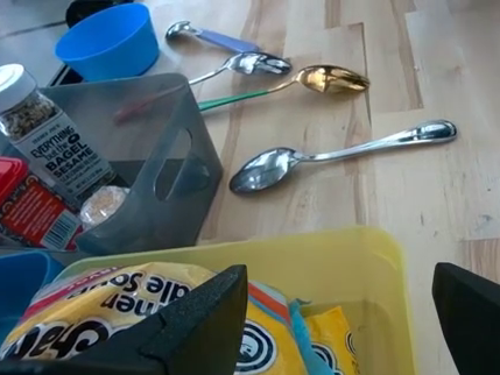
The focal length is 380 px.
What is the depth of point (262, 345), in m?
0.132
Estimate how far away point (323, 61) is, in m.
0.380
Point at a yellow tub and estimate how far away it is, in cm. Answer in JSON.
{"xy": [336, 267], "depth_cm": 20.0}
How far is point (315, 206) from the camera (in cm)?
27.3
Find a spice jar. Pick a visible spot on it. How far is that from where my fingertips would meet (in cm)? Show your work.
Where the fingertips would meet: at (342, 279), depth ~ 11.0 cm
Spice jar: at (5, 98), depth ~ 23.8 cm
Ahead = object depth - fingertip depth = 23.8 - 11.0 = 12.8 cm
Right of the fingertips ~ -20.3 cm
Down from the fingertips ~ -9.3 cm
Distance = sqrt(ahead**2 + right**2 + down**2) = sqrt(12.8**2 + (-20.3)**2 + (-9.3)**2) = 25.7 cm
